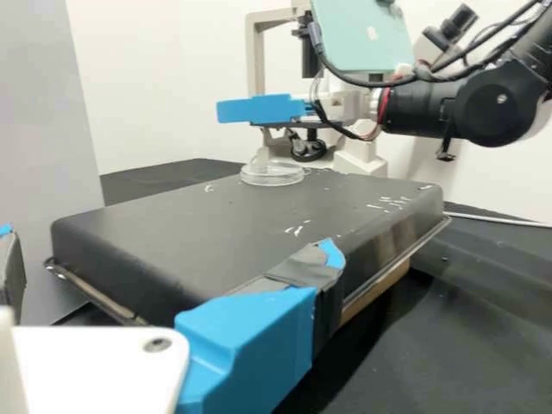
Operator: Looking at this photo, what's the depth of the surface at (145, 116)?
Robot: 124.1 cm
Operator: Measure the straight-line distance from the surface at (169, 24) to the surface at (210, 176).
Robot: 52.0 cm
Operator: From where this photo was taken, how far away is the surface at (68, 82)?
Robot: 39.7 cm
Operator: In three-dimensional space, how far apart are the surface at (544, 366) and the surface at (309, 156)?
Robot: 50.0 cm
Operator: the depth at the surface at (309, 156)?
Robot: 73.8 cm
